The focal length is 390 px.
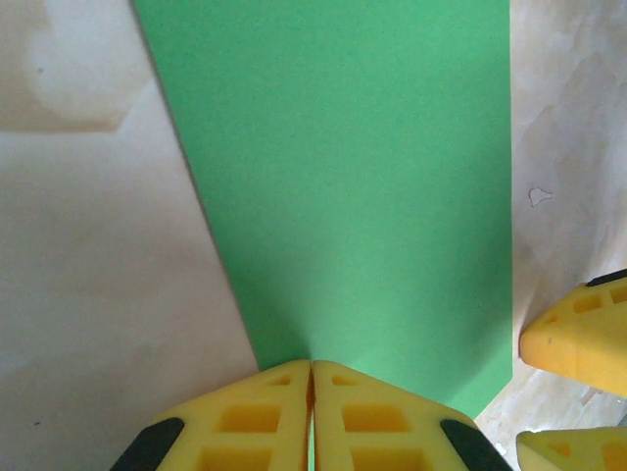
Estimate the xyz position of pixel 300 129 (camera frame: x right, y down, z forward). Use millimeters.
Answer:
(-1, -22, 78)

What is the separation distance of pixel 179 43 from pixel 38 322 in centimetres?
5.0

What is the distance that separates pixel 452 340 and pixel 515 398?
2.76 inches

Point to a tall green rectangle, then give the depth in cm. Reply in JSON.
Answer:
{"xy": [353, 177], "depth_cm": 8.8}

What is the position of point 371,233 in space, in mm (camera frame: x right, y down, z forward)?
(16, -1, 95)

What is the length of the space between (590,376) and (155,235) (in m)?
0.17

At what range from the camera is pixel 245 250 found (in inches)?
3.04

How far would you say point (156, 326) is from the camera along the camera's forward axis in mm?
70

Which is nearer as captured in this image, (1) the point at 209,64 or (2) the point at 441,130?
(1) the point at 209,64

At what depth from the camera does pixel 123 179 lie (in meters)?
0.06

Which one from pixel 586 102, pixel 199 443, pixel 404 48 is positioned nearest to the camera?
pixel 199 443

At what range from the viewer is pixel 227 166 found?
0.07m

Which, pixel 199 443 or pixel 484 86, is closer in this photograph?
pixel 199 443

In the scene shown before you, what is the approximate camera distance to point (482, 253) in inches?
4.92

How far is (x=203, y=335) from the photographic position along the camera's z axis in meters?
0.08

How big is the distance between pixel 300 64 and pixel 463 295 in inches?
3.51

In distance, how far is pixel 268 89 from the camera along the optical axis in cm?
7.2

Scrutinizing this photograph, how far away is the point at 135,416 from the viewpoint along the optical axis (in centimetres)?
7.2
